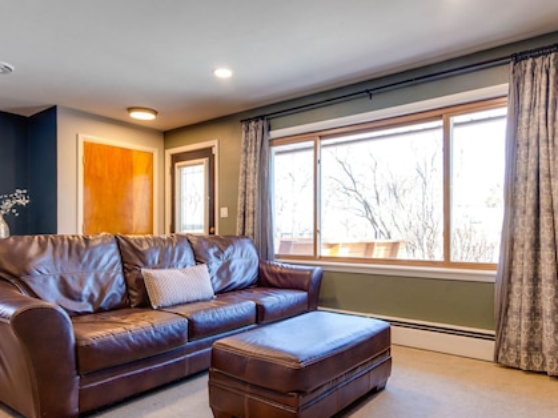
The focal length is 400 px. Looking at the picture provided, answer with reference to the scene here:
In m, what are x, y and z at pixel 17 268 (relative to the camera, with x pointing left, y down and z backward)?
(1.66, 0.39, -2.59)

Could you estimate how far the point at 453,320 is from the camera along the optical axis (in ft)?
10.3

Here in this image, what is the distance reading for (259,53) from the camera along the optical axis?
331cm

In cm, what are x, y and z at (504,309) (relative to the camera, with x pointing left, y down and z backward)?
(-166, 74, -283)

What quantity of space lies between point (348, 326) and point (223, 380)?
766mm

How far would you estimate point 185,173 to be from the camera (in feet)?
18.1

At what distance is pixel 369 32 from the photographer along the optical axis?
2922mm

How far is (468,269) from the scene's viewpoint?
10.3 ft

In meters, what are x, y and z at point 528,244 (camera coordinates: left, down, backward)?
(-1.76, 0.25, -2.73)

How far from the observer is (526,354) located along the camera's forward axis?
2676 mm

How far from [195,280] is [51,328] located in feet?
4.29

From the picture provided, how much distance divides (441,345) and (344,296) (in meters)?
1.02

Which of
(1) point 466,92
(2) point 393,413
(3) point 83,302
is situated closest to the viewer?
(2) point 393,413

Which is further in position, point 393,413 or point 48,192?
point 48,192

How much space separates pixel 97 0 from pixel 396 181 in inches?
105

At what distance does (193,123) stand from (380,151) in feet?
8.70

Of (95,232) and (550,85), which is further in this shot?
(95,232)

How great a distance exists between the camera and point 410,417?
6.68 feet

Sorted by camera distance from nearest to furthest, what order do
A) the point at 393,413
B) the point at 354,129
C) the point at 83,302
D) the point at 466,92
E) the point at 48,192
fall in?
the point at 393,413 → the point at 83,302 → the point at 466,92 → the point at 354,129 → the point at 48,192

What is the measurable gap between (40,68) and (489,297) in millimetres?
4185

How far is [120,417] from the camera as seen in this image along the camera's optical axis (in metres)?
2.11

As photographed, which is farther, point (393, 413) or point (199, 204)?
point (199, 204)

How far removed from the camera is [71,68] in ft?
11.8
